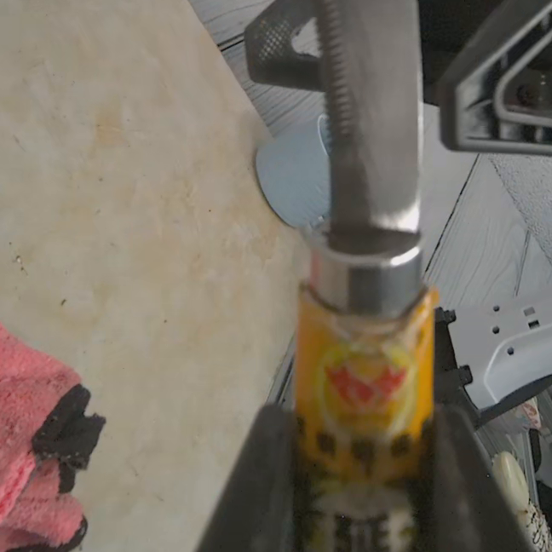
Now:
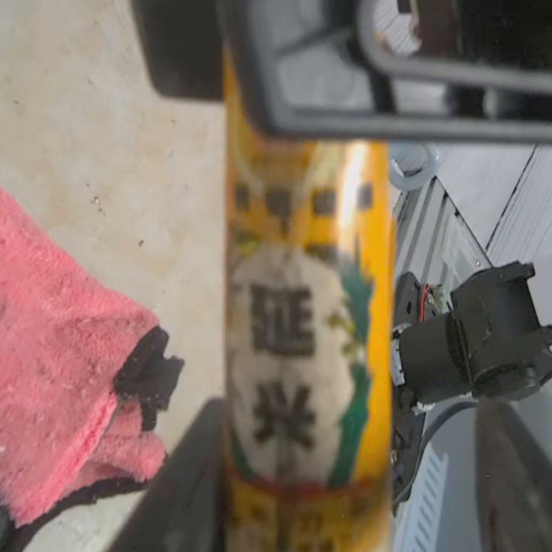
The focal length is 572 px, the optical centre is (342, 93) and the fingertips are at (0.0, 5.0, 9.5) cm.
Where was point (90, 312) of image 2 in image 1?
[10, 371]
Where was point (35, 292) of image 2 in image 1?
out of view
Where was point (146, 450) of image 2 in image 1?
[63, 513]
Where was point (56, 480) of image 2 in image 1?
out of view
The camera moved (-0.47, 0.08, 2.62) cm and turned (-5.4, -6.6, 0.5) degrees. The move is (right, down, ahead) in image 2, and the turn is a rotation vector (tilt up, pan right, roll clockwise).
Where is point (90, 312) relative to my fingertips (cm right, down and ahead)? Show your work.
In image 1: (10, 371)
Lens distortion: small, but non-square pixels can throw off triangulation
Depth by eye ≈ 25.6 cm
Right of the camera ≈ -11.3 cm
Down from the camera ≈ 9.1 cm
Offset = (right, down, depth) - fingertips = (-11.3, 9.1, 25.6) - (0.0, 5.0, 9.5) = (-11.3, 4.1, 16.1) cm
Is that point where the fingertips would close? no
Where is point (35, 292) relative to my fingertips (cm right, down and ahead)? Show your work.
In image 1: out of view, so can't triangulate
Depth by eye ≈ 23.7 cm
Right of the camera ≈ -12.8 cm
Down from the camera ≈ 7.7 cm
Offset = (right, down, depth) - fingertips = (-12.8, 7.7, 23.7) - (0.0, 5.0, 9.5) = (-12.8, 2.7, 14.2) cm
Is that point where the fingertips would close? no
